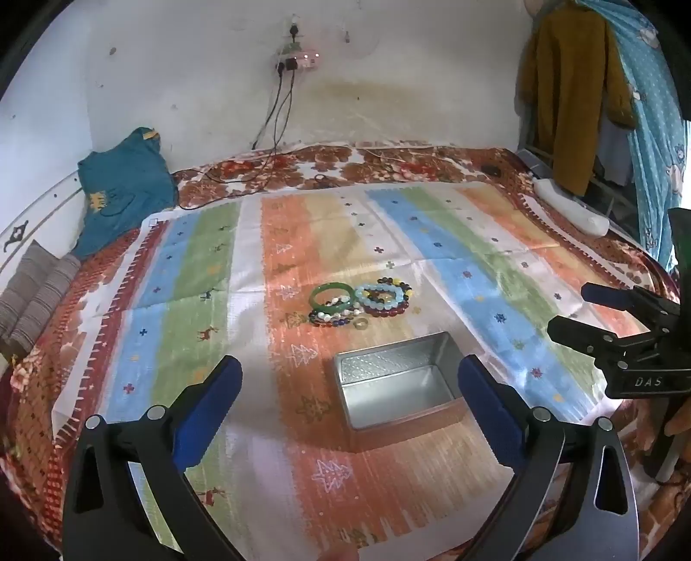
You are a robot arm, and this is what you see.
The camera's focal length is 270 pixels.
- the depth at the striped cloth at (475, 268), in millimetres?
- 501 mm.
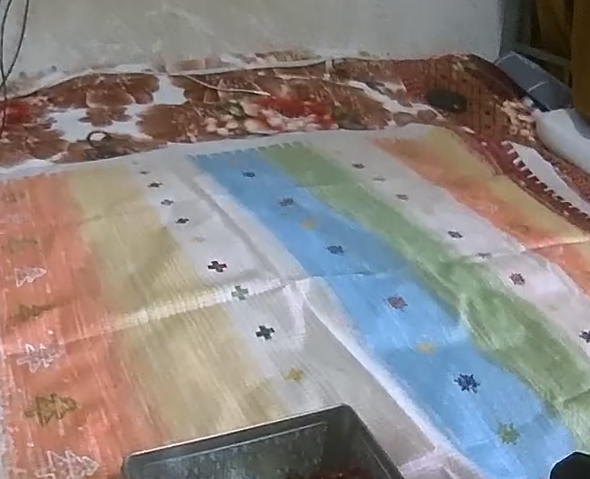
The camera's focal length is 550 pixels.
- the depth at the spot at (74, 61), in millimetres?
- 1034 mm.
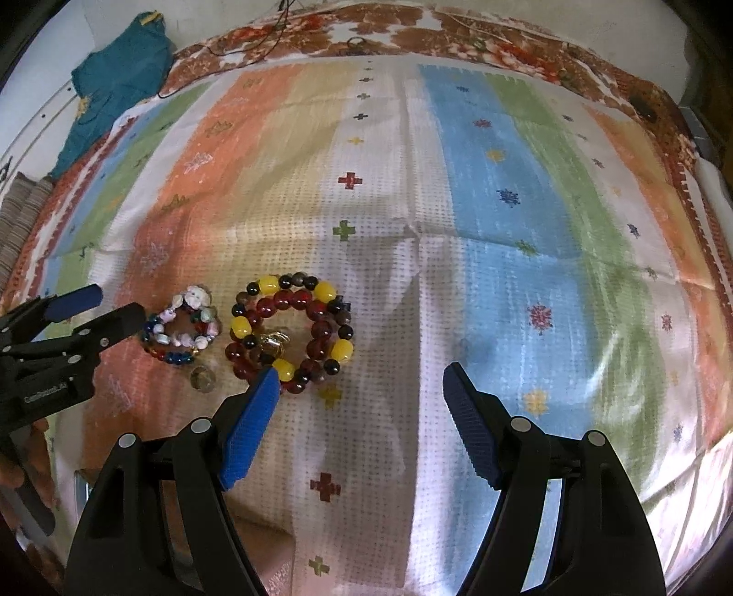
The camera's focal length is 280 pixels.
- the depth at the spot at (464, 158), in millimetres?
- 236 mm.
